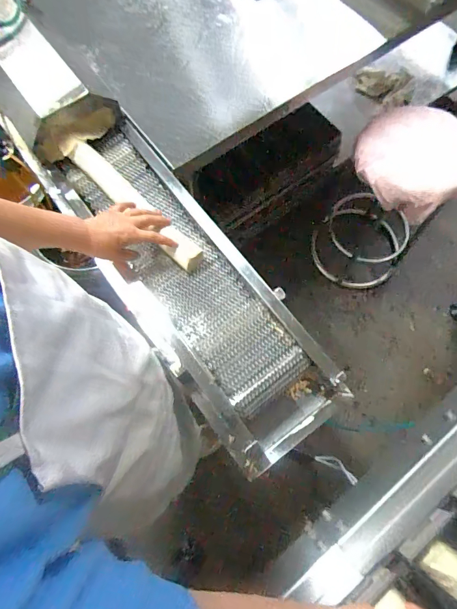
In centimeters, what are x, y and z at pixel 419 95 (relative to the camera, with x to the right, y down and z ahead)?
(79.4, -86.7, 153.6)

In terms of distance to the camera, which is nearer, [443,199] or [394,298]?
[443,199]

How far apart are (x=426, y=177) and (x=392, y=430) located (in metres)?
0.81

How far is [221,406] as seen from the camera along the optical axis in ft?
2.14

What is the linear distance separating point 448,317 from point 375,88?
3.296 ft

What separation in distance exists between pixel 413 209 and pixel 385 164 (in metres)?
0.14

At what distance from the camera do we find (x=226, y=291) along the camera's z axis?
0.70 metres

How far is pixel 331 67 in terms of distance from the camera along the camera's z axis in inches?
50.46

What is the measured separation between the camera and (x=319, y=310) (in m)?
1.47

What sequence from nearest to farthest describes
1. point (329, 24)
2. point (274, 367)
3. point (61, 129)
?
1. point (274, 367)
2. point (61, 129)
3. point (329, 24)

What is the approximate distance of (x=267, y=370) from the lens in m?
0.66

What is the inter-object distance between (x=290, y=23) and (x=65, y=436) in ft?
4.54

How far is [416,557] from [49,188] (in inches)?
39.43

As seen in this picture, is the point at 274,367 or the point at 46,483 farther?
the point at 274,367

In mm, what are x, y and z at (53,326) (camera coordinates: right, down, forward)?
(-133, 17, 279)

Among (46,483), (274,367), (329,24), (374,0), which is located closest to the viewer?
(46,483)

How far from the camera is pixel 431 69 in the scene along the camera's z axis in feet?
5.49

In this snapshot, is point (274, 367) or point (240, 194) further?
point (240, 194)

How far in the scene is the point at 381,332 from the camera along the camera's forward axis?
4.786ft

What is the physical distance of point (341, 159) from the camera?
135.7cm

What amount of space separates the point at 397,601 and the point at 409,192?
2.987ft

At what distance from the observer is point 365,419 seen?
1.29 meters

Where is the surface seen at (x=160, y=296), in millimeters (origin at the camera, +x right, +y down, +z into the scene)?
(-129, -15, 703)
